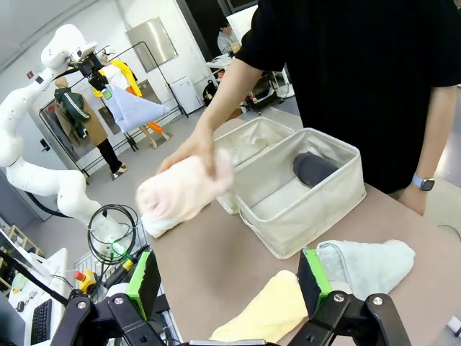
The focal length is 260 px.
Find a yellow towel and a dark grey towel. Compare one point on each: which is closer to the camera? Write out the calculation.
Yellow towel: pixel (266, 311), depth ≈ 43.1 cm
Dark grey towel: pixel (313, 168), depth ≈ 65.1 cm
Compare the depths: 43.1 < 65.1
Answer: yellow towel
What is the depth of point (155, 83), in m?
4.288
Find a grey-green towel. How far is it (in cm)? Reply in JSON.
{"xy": [367, 260], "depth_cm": 34.9}
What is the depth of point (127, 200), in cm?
299.3
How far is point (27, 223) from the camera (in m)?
3.719
